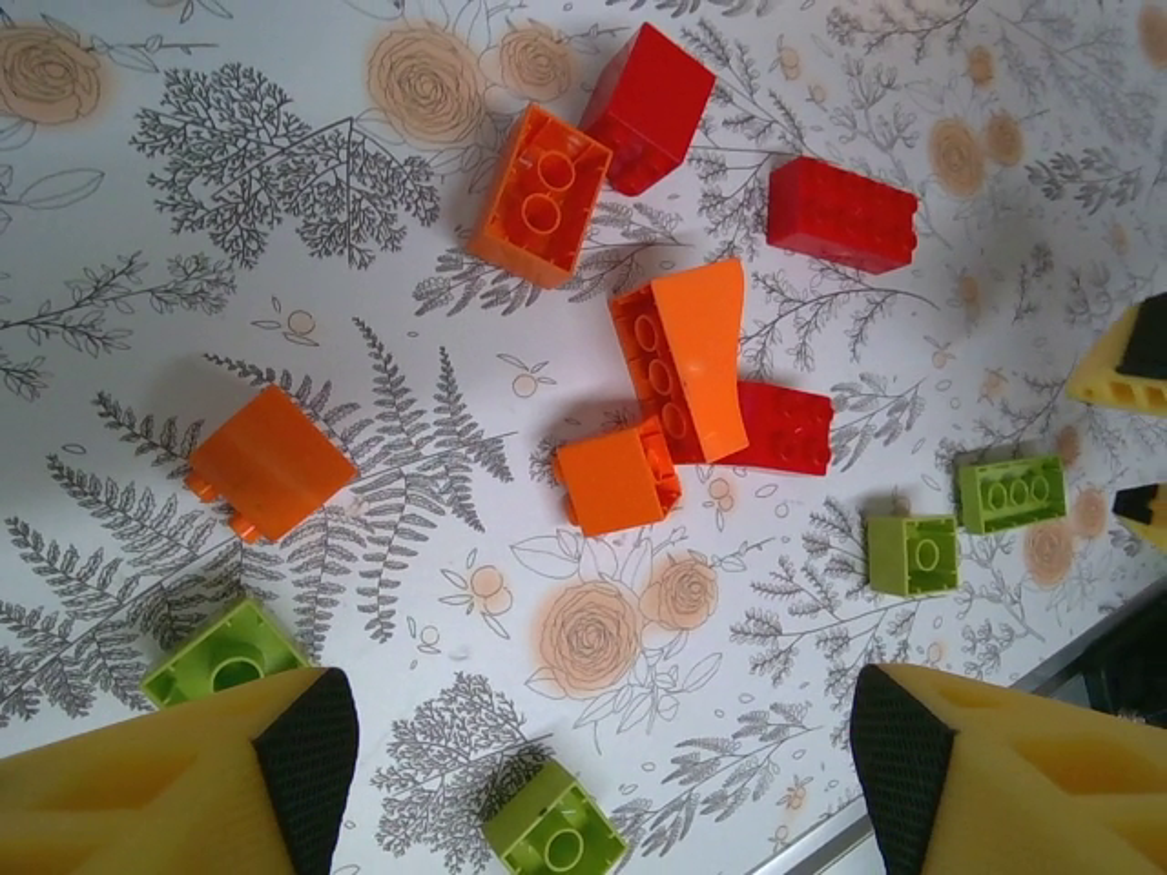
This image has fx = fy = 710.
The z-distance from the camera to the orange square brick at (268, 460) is 18 cm.
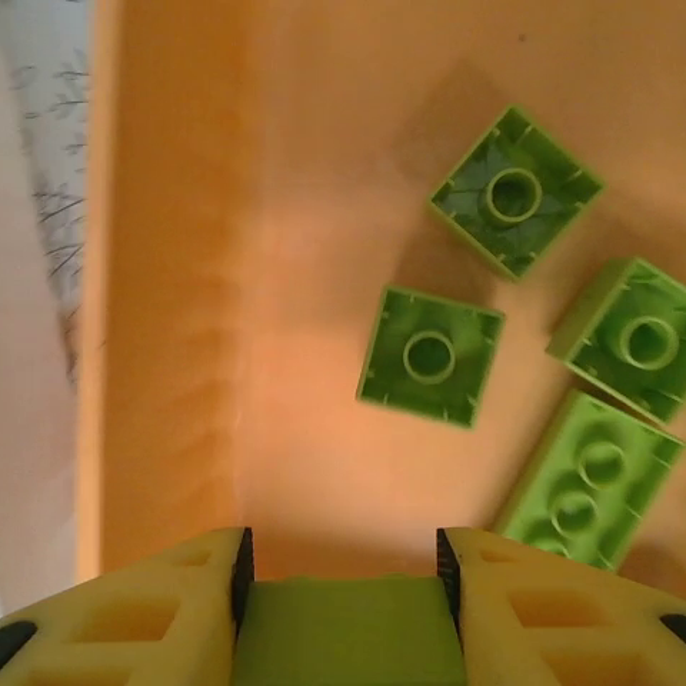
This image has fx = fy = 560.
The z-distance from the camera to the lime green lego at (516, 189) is 14 cm.
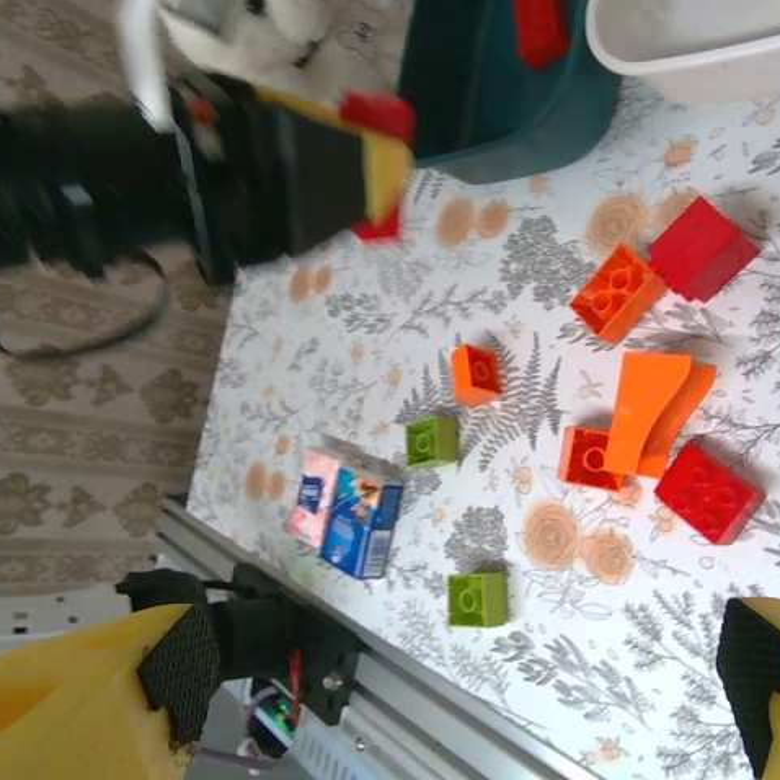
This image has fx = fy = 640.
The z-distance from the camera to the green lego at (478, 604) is 39 cm.
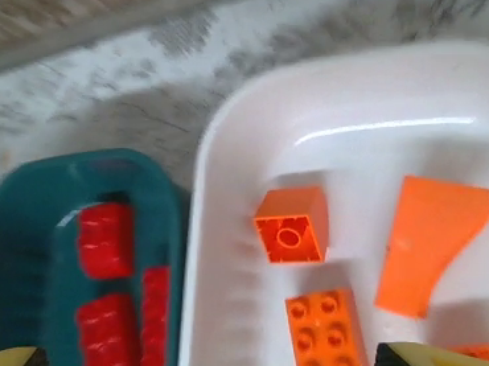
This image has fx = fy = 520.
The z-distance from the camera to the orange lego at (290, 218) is 27 cm.
